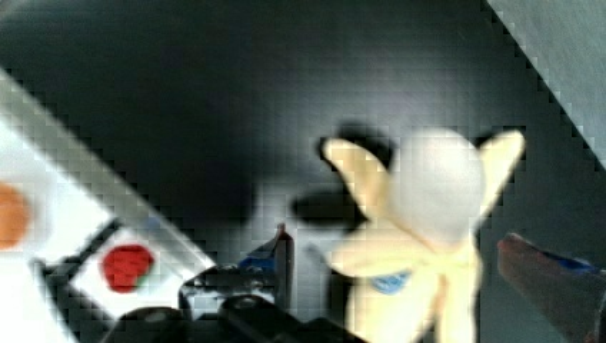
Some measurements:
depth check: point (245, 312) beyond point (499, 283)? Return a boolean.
False
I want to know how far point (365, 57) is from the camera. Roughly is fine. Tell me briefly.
It's 39 cm away.
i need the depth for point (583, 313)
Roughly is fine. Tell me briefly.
Somewhere near 12 cm.
